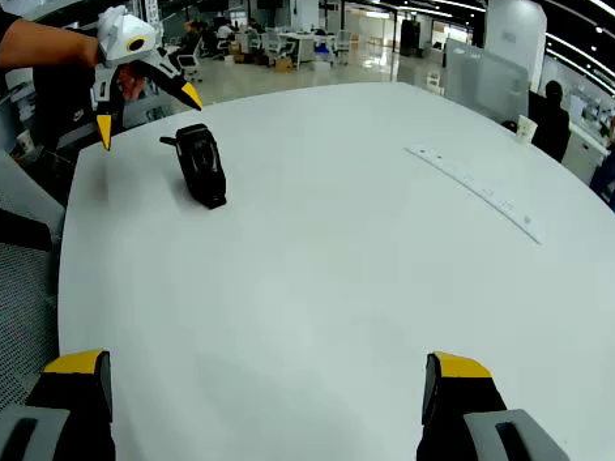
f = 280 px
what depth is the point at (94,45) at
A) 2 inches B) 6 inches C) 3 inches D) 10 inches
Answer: D
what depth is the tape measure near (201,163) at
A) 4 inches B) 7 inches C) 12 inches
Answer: C
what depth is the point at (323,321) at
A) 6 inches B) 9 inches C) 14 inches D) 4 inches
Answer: B
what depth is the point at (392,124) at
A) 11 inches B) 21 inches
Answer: B
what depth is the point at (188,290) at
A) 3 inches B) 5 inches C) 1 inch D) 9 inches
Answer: D
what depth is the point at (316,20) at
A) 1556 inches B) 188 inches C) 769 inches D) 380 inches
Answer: B
